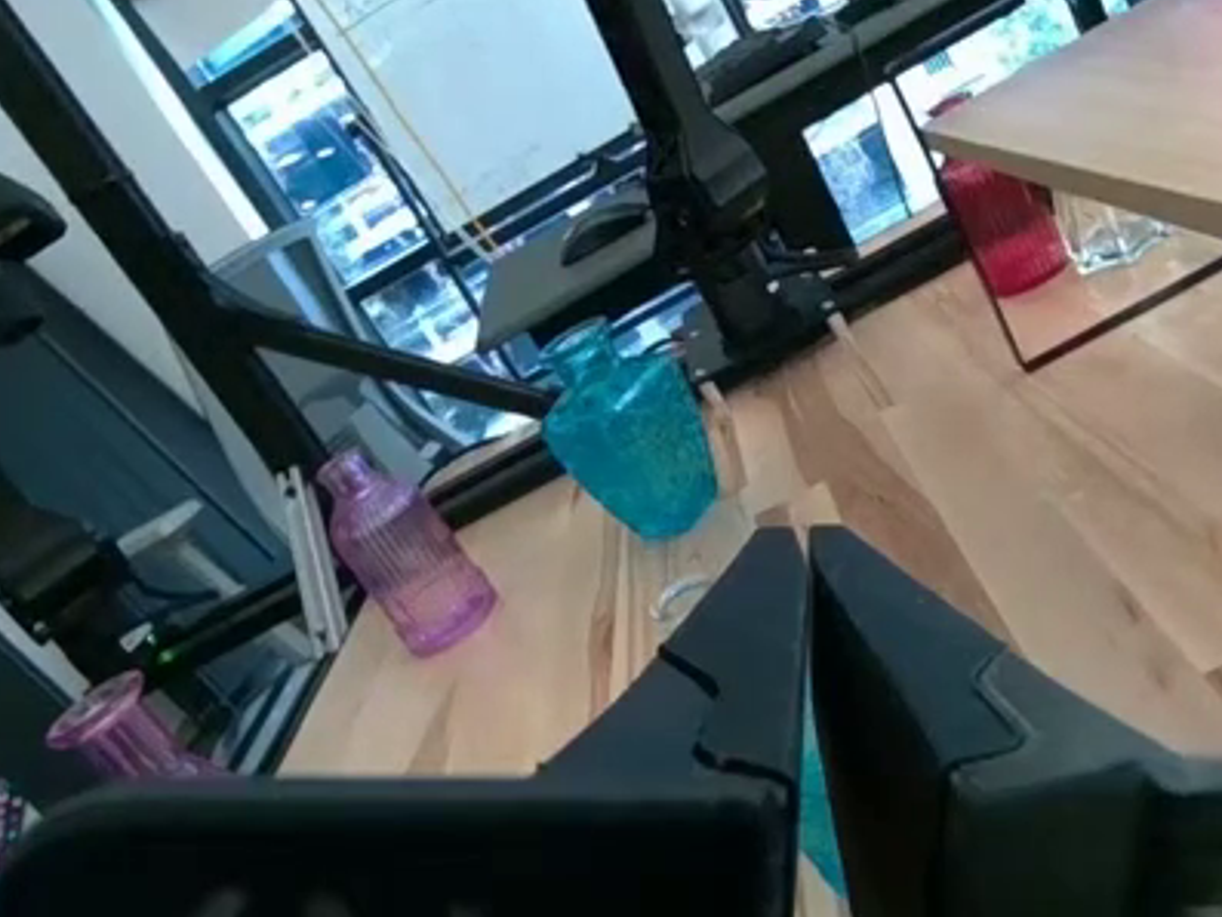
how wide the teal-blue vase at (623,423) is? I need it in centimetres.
Somewhere near 8.7cm.
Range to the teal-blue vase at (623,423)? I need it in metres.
Roughly 0.556m from the viewpoint.
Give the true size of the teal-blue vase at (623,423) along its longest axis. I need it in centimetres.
Around 13.3cm long.
